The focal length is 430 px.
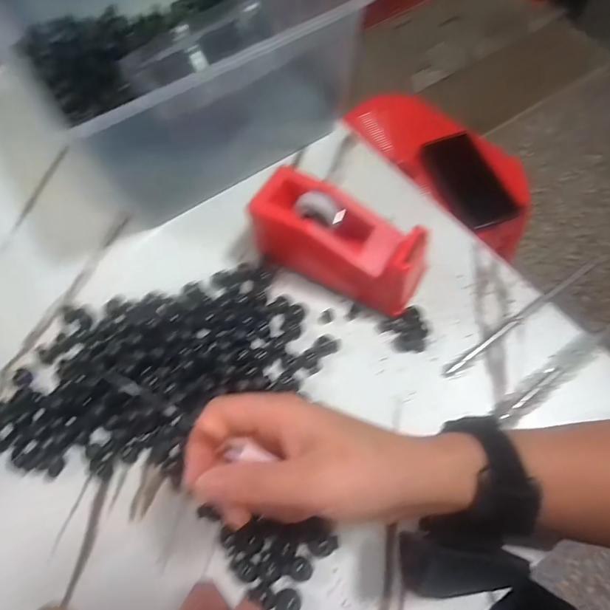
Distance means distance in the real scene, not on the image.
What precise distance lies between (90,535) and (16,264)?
28.0 cm

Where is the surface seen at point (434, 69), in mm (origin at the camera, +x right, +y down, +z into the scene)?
(456, -828, 1497)

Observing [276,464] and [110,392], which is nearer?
[276,464]

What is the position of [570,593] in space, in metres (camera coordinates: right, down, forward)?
(0.536, 0.583, 0.859)

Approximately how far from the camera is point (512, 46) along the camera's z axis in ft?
4.864

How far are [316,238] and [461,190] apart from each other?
1.189 feet

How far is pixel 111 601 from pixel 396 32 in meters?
1.743

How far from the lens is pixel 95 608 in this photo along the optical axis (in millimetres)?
288

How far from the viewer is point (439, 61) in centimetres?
148.5

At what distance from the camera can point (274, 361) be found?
35.9cm

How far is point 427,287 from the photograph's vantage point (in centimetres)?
37.8

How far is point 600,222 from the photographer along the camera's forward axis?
1.247 meters

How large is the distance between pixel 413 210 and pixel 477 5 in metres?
1.692

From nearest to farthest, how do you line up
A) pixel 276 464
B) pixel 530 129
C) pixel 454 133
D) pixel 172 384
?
pixel 276 464 < pixel 172 384 < pixel 454 133 < pixel 530 129

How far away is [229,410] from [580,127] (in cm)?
151.0

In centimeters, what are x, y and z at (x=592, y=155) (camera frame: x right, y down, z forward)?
(90.0, -46.8, 133.1)

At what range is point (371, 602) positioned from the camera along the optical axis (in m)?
0.280

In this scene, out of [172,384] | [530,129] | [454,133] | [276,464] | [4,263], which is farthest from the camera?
[530,129]

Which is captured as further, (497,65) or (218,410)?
(497,65)

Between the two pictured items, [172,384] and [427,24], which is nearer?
[172,384]

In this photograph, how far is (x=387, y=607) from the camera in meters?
0.277

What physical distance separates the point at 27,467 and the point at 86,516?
6.2cm

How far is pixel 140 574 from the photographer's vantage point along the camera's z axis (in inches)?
11.68
